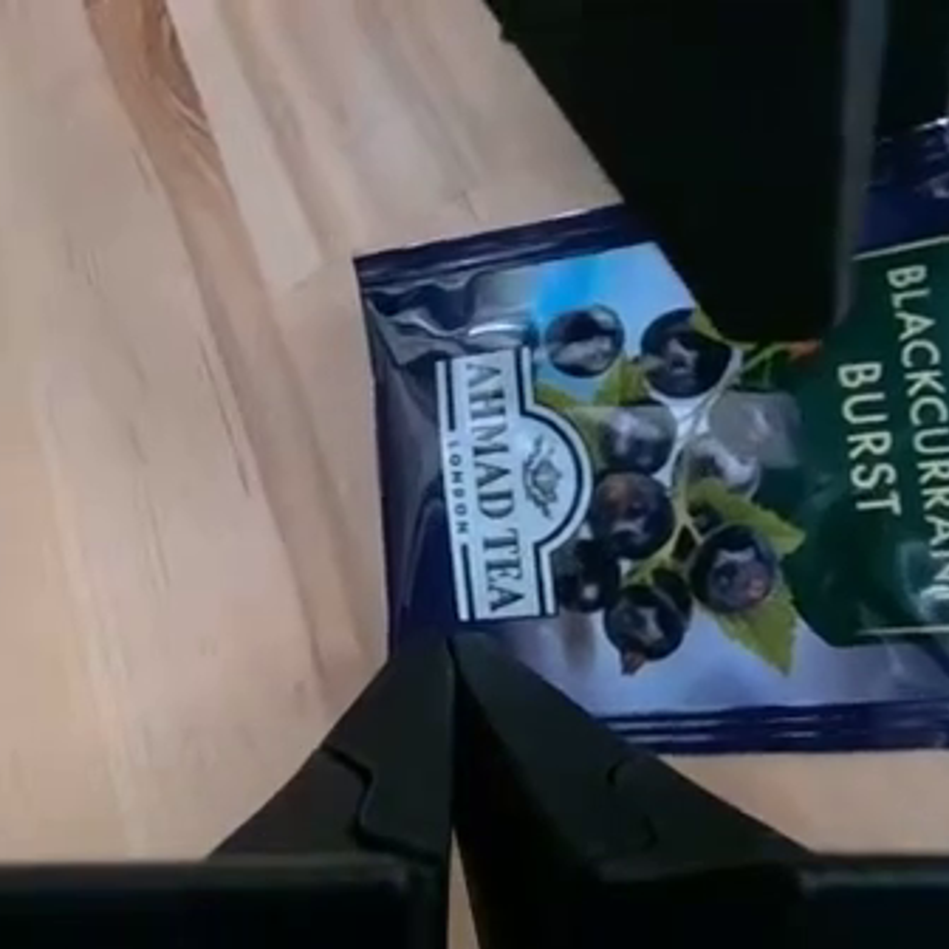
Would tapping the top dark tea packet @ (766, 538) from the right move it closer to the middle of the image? yes
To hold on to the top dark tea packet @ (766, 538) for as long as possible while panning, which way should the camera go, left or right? right
